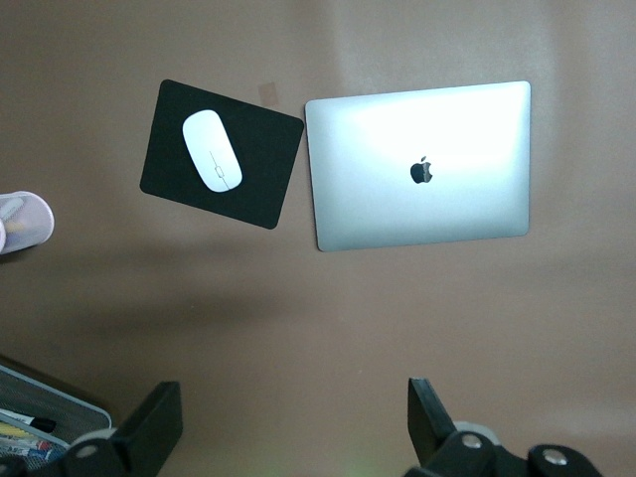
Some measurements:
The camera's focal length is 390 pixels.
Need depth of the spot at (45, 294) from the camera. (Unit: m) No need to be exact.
~0.59 m
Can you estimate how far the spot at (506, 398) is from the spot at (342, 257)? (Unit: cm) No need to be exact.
~35 cm
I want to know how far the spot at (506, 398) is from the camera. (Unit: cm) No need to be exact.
~61 cm
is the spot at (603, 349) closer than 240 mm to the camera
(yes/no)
no
